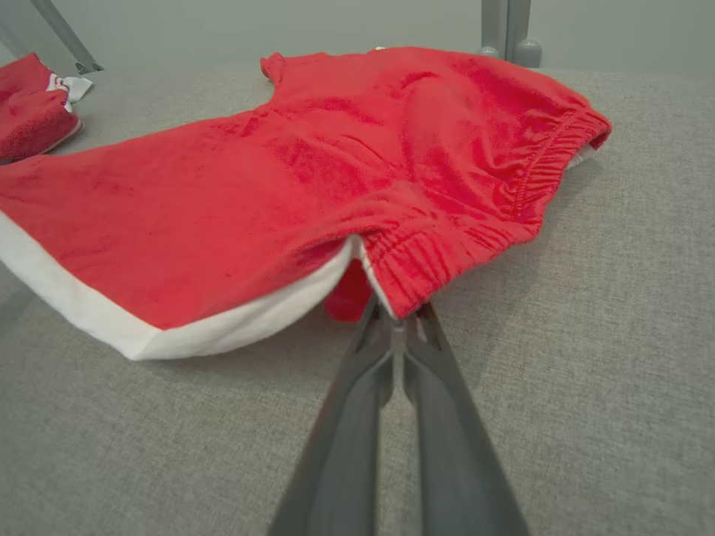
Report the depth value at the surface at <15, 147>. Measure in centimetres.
32.0 cm

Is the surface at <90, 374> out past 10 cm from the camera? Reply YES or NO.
YES

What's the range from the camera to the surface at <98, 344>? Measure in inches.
7.8 in

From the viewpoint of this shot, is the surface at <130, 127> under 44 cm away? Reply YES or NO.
YES

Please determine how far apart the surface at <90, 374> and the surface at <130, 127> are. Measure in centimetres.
23.6 cm

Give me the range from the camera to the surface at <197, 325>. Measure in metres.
0.151 m

